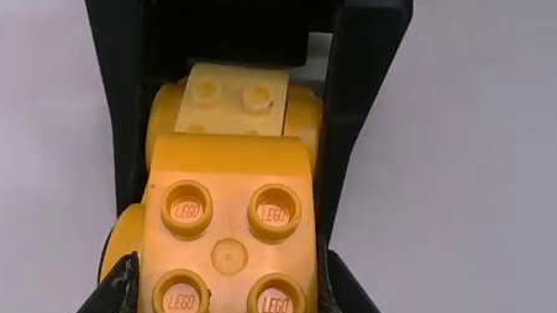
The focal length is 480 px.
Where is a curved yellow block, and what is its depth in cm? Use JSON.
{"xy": [229, 234], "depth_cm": 9.0}
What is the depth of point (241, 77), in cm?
15.1
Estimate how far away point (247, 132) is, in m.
0.142
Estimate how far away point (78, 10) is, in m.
0.235
